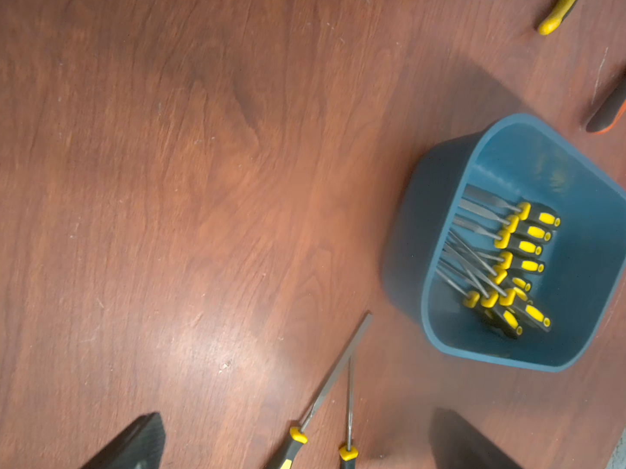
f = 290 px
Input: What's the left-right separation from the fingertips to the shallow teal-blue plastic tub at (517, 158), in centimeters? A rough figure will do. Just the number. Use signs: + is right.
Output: 19
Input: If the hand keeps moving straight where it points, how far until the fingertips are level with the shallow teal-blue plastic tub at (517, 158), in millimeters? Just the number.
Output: 199
